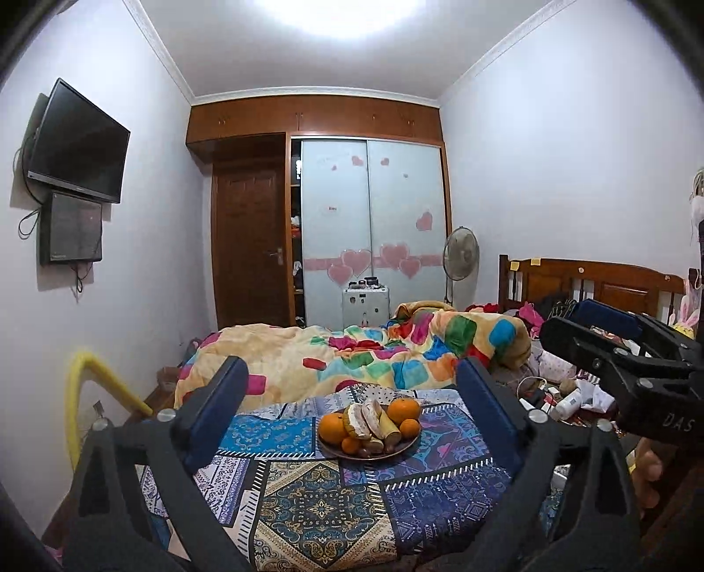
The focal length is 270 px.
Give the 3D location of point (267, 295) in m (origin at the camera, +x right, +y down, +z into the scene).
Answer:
(-0.919, 0.128, 2.819)

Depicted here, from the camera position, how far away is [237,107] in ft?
6.603

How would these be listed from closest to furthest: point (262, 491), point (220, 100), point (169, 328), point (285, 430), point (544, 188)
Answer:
point (262, 491) → point (285, 430) → point (544, 188) → point (169, 328) → point (220, 100)

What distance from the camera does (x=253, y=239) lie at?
2.754 metres

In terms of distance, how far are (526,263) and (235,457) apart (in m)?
1.819

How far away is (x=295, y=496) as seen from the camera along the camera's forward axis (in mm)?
301

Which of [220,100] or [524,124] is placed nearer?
[524,124]

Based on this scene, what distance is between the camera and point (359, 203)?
2354 mm

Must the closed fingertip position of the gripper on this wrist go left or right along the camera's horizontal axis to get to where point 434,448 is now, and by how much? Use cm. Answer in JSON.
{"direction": "right", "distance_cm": 14.6}

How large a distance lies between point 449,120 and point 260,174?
6.829ft

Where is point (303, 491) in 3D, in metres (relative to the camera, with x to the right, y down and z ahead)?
(-0.074, 0.312, 0.315)

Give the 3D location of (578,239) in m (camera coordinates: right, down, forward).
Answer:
(1.231, -0.245, 1.084)

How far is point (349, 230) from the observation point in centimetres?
236.3

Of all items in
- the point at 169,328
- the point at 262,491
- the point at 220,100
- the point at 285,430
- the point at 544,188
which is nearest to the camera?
the point at 262,491

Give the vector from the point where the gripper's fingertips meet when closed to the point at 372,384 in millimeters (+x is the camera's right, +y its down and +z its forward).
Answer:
(56, 255, 611)

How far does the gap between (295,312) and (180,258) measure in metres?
1.186

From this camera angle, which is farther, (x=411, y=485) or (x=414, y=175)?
(x=414, y=175)

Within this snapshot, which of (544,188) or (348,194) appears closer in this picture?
(544,188)

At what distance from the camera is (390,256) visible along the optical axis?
2.432 meters

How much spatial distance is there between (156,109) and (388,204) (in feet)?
7.130

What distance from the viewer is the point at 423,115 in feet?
7.703

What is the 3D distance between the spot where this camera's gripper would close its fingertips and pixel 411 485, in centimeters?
33.6

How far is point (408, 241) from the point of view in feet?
8.037

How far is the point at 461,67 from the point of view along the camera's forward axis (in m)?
1.660

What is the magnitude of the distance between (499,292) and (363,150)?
1713mm

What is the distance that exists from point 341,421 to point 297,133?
240.1 cm

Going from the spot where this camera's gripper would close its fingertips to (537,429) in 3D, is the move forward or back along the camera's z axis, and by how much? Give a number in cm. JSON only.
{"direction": "back", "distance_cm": 6.4}
